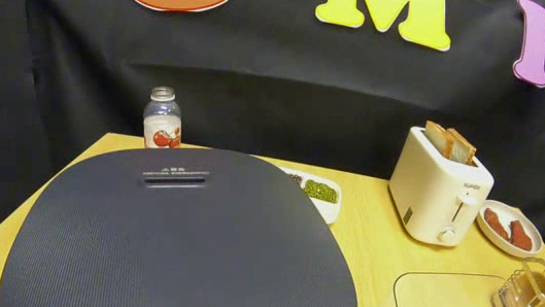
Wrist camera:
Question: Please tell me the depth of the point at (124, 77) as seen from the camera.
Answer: 0.720 m

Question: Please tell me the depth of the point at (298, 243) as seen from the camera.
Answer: 0.187 m

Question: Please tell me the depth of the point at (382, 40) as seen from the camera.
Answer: 0.712 m

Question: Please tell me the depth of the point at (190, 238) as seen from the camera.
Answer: 0.174 m

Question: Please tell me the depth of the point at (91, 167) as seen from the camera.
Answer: 0.216 m

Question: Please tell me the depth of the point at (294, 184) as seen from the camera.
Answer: 0.245 m

